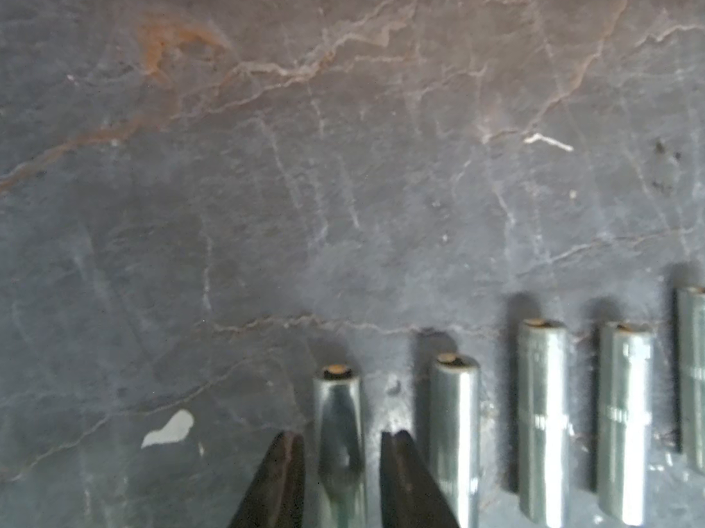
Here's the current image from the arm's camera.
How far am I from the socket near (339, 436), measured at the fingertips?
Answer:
0.1 inches.
